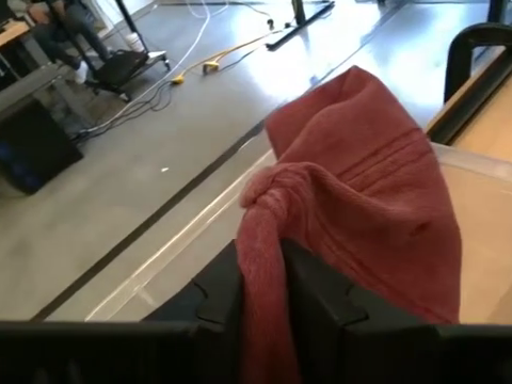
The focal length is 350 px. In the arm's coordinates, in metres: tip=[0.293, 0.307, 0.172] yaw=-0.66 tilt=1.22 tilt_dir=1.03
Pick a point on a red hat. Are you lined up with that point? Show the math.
Red hat: at (355, 203)
Where the gripper would land if lowered vertically: (263, 256)
Offset right in the image ≈ 0.033 m
Offset up in the image ≈ 0.022 m
Image right, in the arm's axes = (cos(yaw), sin(yaw)) = (cos(-0.66), sin(-0.66)) = (0.790, -0.613)
Image up, in the arm's axes = (-sin(yaw), cos(yaw)) = (0.613, 0.790)
Move = offset right × image right + offset up × image up = 0.033 × (0.790, -0.613) + 0.022 × (0.613, 0.790) = (0.040, -0.003) m
Goal = tip + move = (0.293, 0.307) + (0.040, -0.003) = (0.333, 0.304) m
Length of the move = √(0.040² + (-0.003)²) = 0.040 m
Lined up (within 0.02 m)? 0.040 ≥ 0.02, so no
